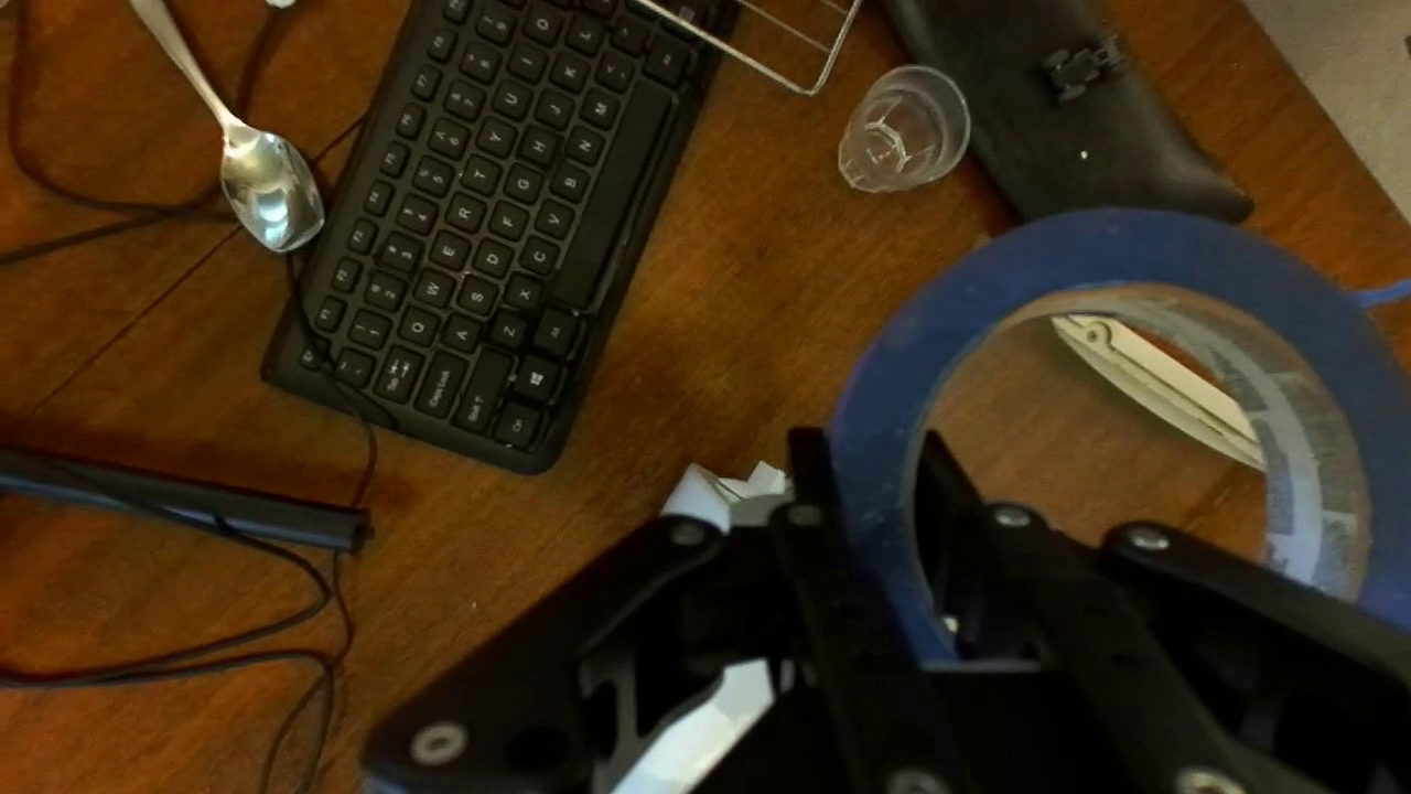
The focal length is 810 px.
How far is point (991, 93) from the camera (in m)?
0.415
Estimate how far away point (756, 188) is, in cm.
41.2
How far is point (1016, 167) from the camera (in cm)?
42.0
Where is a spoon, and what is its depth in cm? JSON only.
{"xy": [267, 178], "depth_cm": 35.2}
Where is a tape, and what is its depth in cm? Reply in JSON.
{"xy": [1169, 271], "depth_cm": 14.7}
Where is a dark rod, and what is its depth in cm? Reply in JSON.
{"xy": [301, 522], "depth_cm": 33.8}
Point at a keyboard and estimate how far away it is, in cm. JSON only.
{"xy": [541, 92], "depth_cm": 37.7}
